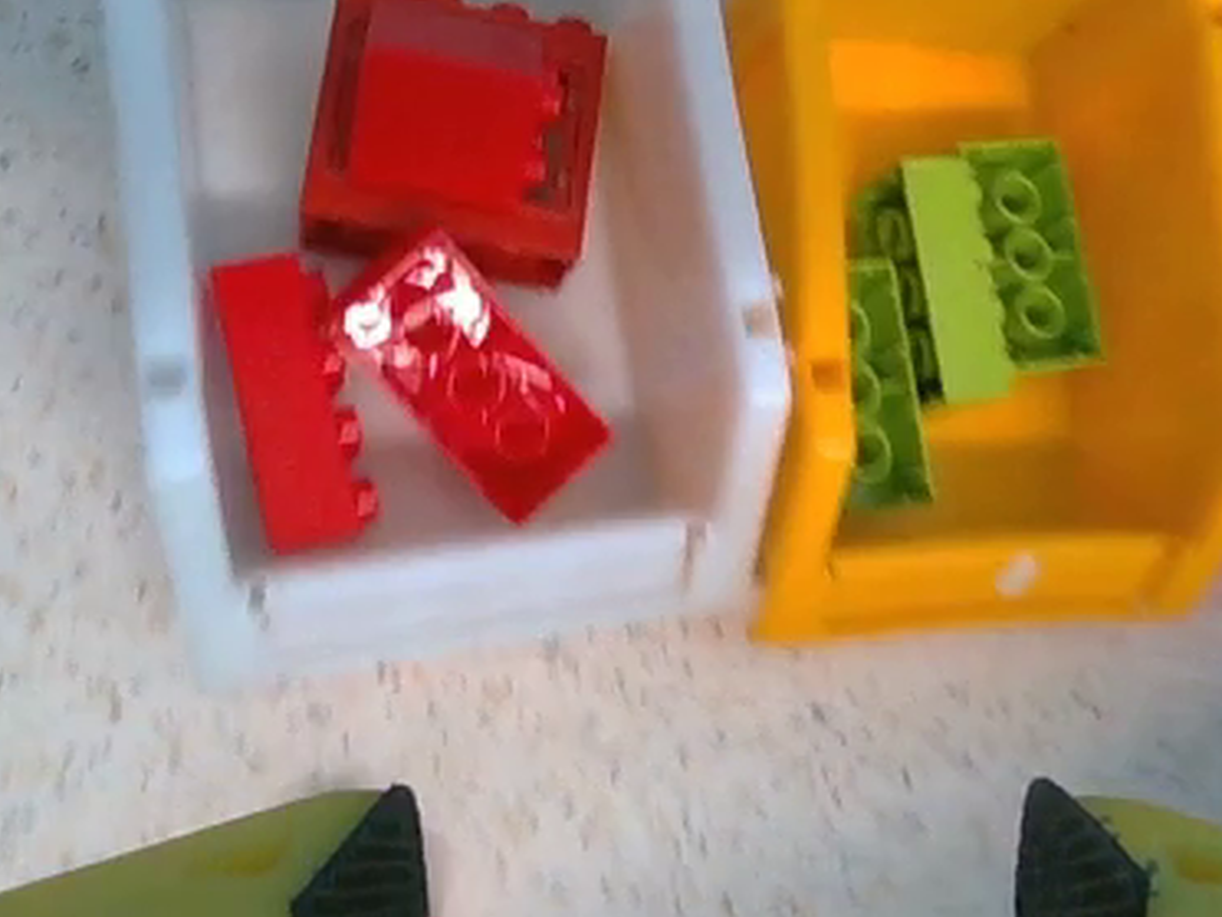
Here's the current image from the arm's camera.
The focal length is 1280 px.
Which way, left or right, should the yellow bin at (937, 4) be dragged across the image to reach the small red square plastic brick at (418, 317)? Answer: Left.
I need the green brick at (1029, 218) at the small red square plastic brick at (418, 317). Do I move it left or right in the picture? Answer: Left.
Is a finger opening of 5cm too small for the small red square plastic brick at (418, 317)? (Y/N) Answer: N.
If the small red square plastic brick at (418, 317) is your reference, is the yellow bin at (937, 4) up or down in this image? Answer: Up.
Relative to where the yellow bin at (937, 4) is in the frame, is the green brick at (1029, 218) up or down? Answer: Down.
